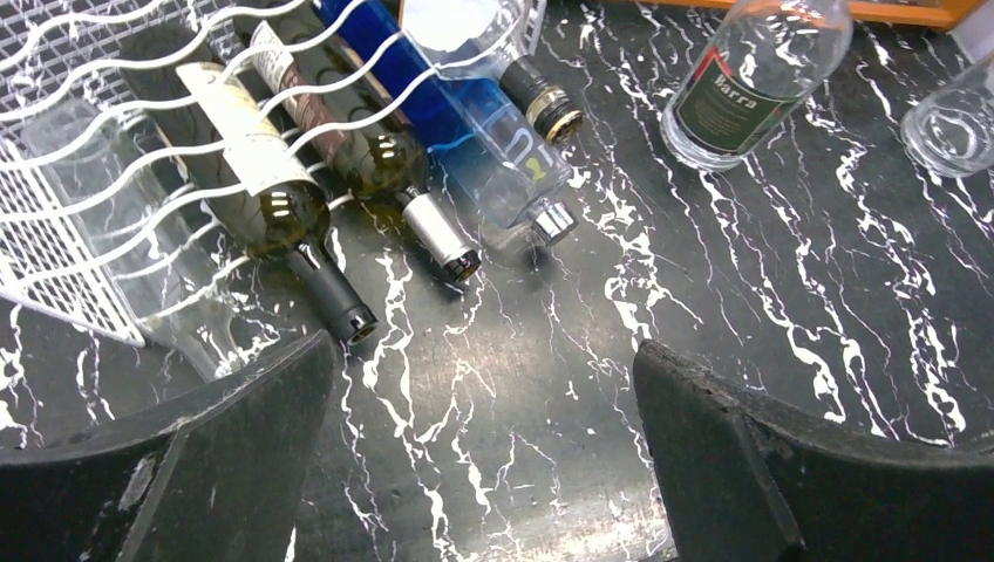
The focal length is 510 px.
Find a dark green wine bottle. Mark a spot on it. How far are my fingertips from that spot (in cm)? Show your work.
Where the fingertips would meet: at (479, 346), depth ~ 14.9 cm
Dark green wine bottle: at (274, 217), depth ~ 35.9 cm
Forward = object depth - fingertip depth = 35.9 - 14.9 = 21.0 cm
Right of the fingertips ~ -14.9 cm
Down from the fingertips ~ -6.7 cm
Distance = sqrt(forward**2 + right**2 + down**2) = sqrt(21.0**2 + (-14.9)**2 + (-6.7)**2) = 26.6 cm
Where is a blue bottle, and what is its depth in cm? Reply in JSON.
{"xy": [512, 172], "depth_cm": 38.6}
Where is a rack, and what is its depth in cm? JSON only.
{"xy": [60, 43], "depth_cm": 45.9}
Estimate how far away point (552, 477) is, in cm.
38.5
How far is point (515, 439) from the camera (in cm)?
39.1
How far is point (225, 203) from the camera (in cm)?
35.7
